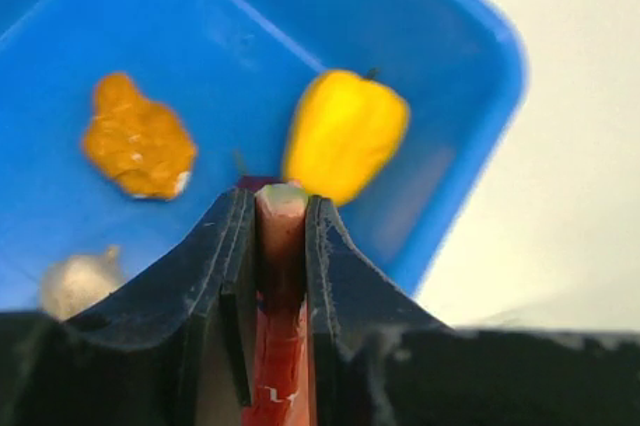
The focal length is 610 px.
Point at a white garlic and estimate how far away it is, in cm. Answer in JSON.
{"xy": [77, 279], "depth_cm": 32.5}
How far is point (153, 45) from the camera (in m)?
0.42
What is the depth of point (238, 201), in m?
0.13
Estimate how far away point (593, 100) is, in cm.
55.1
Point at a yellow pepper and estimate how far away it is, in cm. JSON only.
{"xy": [346, 131], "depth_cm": 38.4}
